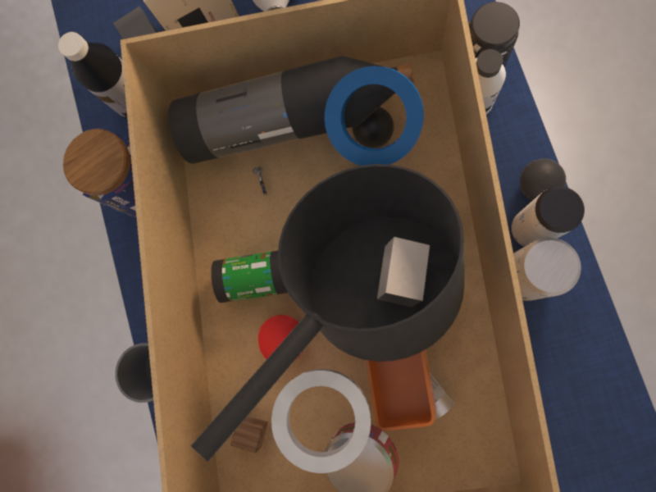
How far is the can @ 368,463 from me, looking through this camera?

64.4 cm

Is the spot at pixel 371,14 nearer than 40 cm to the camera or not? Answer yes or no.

no

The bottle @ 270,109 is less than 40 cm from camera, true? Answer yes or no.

no

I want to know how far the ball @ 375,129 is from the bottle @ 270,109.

14.1 cm

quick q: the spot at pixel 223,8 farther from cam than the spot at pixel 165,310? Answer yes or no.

yes

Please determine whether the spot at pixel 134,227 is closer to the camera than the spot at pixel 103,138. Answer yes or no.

no

